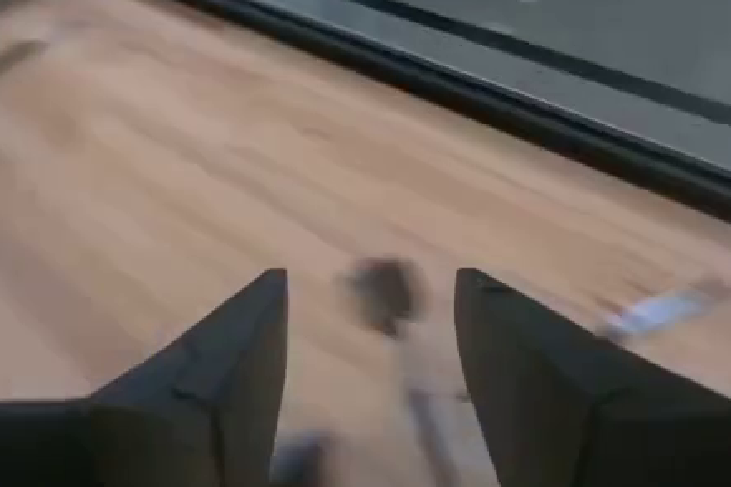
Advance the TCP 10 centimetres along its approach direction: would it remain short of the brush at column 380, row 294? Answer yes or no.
yes
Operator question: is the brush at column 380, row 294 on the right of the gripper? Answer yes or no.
yes
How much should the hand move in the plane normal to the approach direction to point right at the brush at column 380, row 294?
right 2.0 centimetres; down 10.1 centimetres
